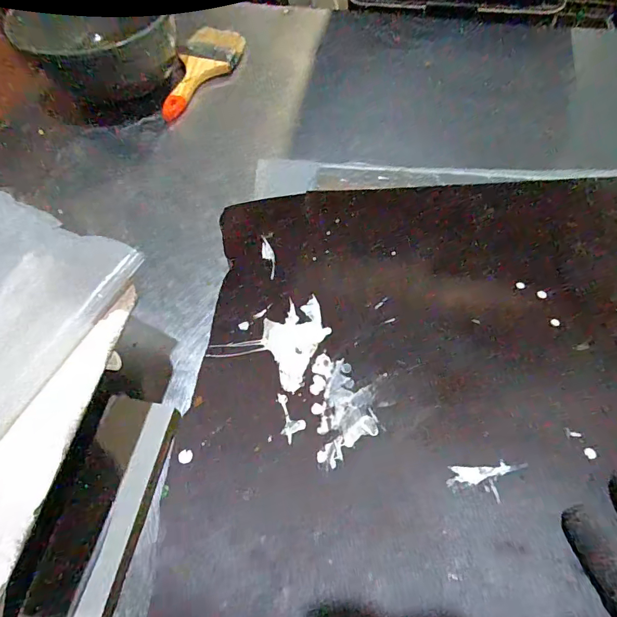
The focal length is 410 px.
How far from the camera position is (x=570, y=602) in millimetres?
243

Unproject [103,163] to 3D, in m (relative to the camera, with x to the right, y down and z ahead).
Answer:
(-0.293, -0.207, 0.589)

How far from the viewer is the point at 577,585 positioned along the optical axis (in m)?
0.246

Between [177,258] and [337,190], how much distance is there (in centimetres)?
22.4

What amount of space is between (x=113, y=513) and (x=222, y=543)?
166 mm

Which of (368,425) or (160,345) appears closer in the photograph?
(368,425)

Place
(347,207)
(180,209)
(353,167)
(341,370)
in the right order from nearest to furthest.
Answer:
(341,370) < (347,207) < (353,167) < (180,209)

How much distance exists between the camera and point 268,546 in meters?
0.278

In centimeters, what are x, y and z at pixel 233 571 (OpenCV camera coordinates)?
(-4.9, 17.1, 26.8)

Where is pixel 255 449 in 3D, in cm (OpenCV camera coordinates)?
(-4.0, 10.8, 31.4)

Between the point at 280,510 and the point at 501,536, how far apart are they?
0.147 metres

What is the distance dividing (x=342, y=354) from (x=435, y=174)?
10.86 inches

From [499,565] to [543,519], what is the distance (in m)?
0.042

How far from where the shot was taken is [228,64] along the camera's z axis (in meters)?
0.669

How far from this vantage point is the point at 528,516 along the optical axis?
270 millimetres

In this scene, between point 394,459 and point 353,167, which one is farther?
point 353,167

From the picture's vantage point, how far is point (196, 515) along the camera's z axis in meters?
0.286

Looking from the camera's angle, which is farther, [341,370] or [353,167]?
[353,167]

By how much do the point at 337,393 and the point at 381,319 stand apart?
83 millimetres

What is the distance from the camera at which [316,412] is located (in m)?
0.329

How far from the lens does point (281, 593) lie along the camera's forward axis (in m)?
0.263

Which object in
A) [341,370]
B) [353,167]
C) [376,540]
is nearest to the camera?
[376,540]

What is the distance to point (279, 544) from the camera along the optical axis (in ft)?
0.914
